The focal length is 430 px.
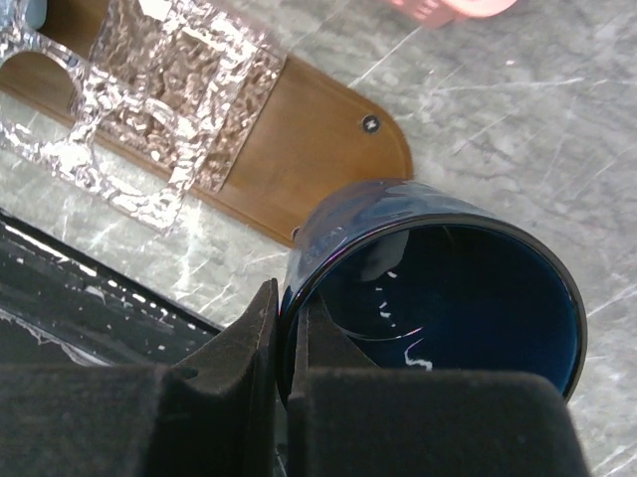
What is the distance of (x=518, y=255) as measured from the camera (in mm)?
138

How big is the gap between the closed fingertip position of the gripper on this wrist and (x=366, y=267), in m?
0.06

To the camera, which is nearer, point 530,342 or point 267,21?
point 530,342

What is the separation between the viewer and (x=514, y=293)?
0.492 ft

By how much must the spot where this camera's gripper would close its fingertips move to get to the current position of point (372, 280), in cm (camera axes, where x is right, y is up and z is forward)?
(3.5, -0.2, 5.8)

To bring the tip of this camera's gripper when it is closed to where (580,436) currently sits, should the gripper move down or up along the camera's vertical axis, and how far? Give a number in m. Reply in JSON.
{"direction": "down", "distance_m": 0.136}

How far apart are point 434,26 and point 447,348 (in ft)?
0.61

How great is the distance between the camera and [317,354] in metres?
0.08

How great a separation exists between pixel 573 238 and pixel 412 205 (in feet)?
0.74

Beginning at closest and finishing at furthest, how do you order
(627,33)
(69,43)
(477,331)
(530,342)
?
1. (530,342)
2. (477,331)
3. (69,43)
4. (627,33)

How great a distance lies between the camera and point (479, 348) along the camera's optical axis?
166 millimetres

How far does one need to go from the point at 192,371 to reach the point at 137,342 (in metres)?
0.28

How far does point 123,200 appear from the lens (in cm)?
18.5

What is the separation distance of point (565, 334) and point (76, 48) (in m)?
0.28

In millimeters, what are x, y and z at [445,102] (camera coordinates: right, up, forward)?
(80, 86, 275)

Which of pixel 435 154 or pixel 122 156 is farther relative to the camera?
pixel 435 154

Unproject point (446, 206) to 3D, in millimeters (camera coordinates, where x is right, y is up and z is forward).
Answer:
(36, 9, 124)

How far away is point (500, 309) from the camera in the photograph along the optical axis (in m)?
0.16

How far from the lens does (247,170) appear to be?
260 mm

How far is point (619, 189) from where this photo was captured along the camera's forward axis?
0.29 metres

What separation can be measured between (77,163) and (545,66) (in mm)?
270

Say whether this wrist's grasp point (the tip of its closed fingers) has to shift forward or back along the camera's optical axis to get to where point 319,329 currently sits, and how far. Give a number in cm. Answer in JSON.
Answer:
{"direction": "back", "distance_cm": 5.1}

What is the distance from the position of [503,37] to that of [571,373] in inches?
8.46

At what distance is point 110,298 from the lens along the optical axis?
310 millimetres

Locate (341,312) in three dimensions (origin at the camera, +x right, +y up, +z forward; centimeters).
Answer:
(1.0, -3.3, 19.5)

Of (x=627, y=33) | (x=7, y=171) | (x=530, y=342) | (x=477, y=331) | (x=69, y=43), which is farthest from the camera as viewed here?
(x=7, y=171)
